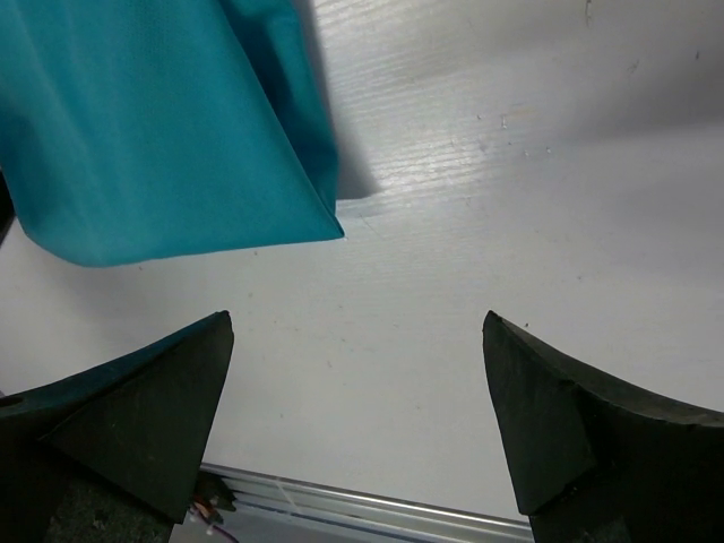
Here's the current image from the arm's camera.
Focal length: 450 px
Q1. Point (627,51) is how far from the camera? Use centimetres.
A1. 16.4 cm

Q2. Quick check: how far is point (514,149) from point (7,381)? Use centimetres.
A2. 77.8 cm

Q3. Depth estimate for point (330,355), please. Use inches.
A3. 13.1 in

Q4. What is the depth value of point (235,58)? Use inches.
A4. 7.5 in

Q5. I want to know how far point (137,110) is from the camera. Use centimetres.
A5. 22.1 cm

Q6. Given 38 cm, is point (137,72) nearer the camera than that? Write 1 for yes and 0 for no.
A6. 1

